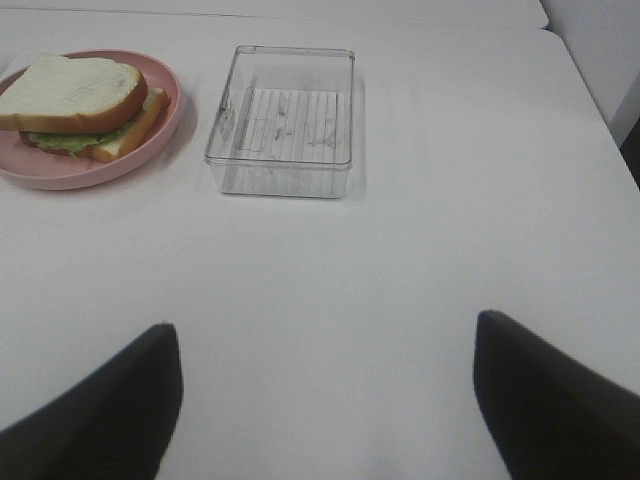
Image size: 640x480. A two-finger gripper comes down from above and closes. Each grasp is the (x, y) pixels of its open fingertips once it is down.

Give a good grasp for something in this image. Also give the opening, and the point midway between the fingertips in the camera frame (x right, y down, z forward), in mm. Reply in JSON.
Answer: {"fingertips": [[209, 124], [243, 127]], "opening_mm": 35, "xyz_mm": [-96, -98, 513]}

